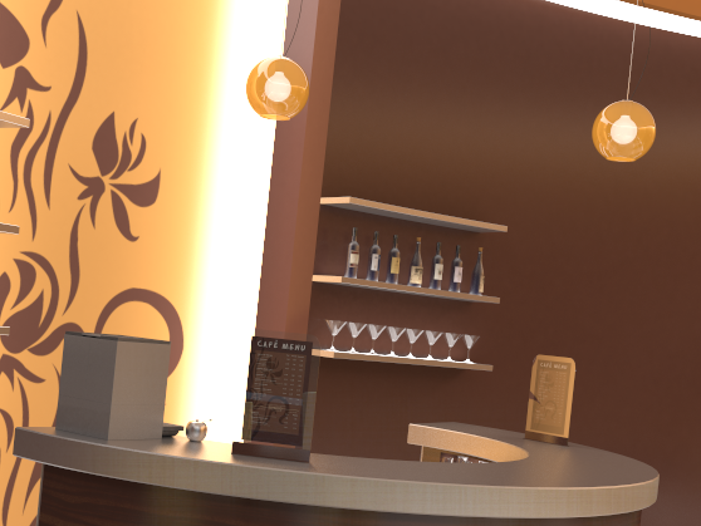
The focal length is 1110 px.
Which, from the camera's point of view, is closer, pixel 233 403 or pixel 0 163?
pixel 0 163

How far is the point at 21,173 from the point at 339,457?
9.25ft

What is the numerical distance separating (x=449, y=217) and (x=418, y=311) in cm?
63

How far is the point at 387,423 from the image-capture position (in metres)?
6.80

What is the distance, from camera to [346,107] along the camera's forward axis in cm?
654

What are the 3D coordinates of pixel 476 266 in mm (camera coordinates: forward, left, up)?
(7018, -784, -27)

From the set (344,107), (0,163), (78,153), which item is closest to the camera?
(0,163)

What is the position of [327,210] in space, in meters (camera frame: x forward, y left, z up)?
(6.46, 0.14, 0.30)

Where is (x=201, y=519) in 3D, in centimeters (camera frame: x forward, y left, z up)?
(340, 46, -80)

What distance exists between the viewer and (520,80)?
736 centimetres

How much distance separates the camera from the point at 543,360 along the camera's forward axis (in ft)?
17.7

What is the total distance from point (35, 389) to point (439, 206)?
271 cm

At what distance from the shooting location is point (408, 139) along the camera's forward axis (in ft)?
22.5

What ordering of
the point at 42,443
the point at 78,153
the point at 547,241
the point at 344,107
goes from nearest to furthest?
the point at 42,443 → the point at 78,153 → the point at 344,107 → the point at 547,241

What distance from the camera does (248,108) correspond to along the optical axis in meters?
7.01

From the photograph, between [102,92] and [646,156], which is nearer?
[102,92]

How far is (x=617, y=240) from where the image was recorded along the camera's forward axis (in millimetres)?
7723

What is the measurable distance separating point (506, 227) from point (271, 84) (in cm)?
234

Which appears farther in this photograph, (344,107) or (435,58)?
(435,58)

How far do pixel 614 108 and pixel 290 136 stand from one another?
278 cm

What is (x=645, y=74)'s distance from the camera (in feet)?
25.7

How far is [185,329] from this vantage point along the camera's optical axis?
6.67 metres

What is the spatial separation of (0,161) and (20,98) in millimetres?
349
